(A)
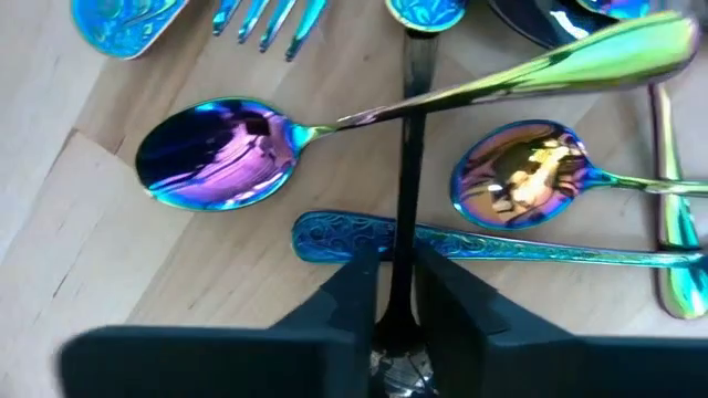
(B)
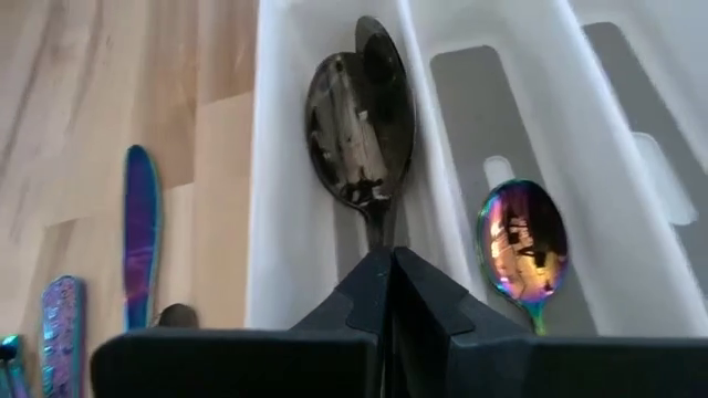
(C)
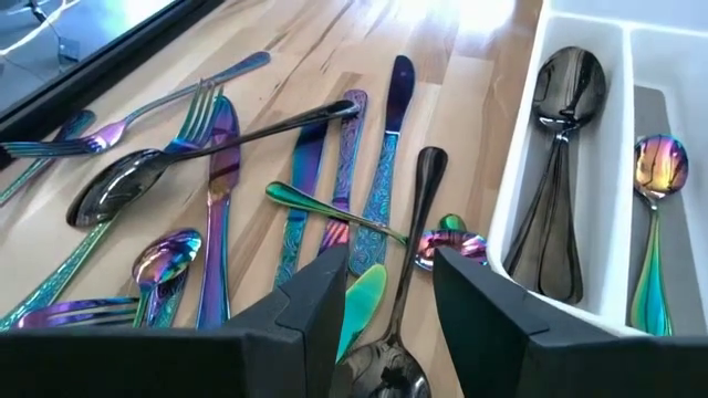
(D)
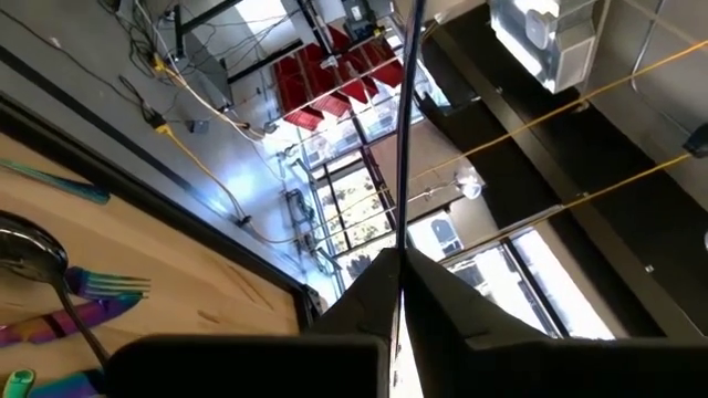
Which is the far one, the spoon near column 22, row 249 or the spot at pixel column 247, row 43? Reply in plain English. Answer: Of the spoon near column 22, row 249 and the spot at pixel column 247, row 43, the camera is farther from the spot at pixel column 247, row 43.
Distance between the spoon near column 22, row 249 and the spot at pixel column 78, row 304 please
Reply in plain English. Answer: From the spoon near column 22, row 249 to the spot at pixel column 78, row 304 it is 5.9 centimeters.
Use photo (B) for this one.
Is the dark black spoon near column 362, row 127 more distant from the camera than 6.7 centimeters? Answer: yes
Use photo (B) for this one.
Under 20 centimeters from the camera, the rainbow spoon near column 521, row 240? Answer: yes
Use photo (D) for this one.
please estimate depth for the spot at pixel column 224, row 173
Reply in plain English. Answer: As far as I can tell, the spot at pixel column 224, row 173 is 236.3 centimeters from the camera.
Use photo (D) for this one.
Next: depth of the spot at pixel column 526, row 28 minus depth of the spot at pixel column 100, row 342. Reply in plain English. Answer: The spot at pixel column 526, row 28 is farther from the camera than the spot at pixel column 100, row 342 by 266.5 centimeters.
